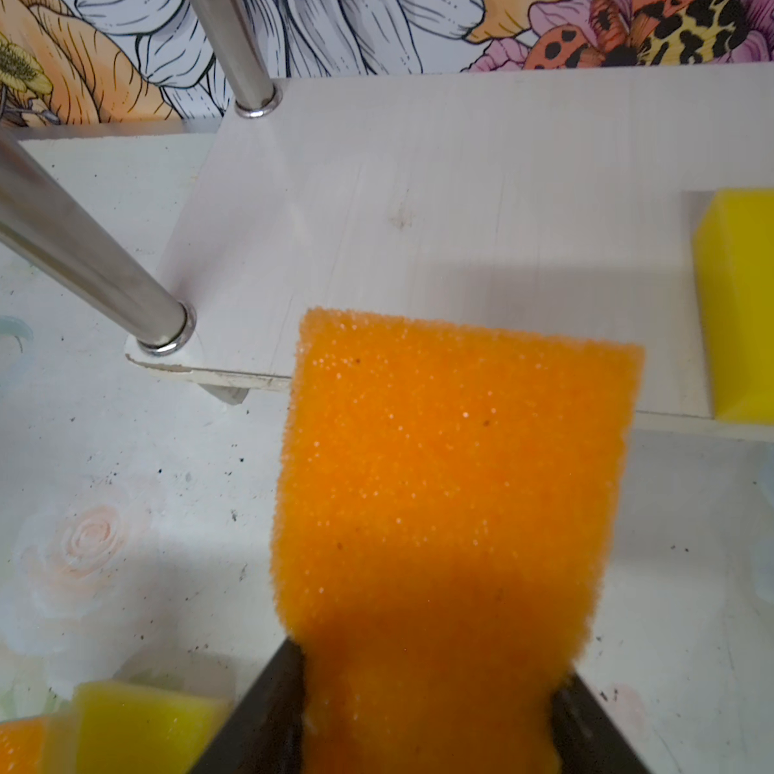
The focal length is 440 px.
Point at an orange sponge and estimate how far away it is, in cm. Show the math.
Pixel: (452, 468)
Edges: (274, 535), (602, 575)
Size in the image = √((602 - 274)² + (575 - 535)²) = 330 px
True size ≈ 6.4 cm
Distance = focal length × true size / size in the image = 440 × 6.4 / 330 = 8.5 cm
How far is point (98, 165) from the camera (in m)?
0.383
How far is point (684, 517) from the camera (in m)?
0.221
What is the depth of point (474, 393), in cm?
8.4
